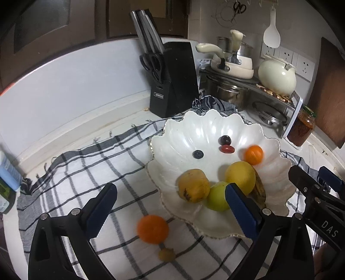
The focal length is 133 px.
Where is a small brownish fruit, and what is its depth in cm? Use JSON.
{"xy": [166, 254], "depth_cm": 13.7}
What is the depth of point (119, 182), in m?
0.241
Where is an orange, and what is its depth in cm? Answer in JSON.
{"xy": [152, 228], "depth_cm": 15.2}
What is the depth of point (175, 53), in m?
0.276
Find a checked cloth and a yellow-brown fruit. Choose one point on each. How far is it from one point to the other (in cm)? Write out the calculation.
Checked cloth: pixel (71, 172), depth ≈ 24.2 cm
Yellow-brown fruit: pixel (193, 185), depth ≈ 19.4 cm
Offset across the image ≈ 26.7 cm
Depth offset = 24.2 − 19.4 = 4.8 cm
Total distance = √(offset across the image² + depth offset²) = √(26.7² + 4.8²) = 27.1 cm
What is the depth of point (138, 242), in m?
0.162
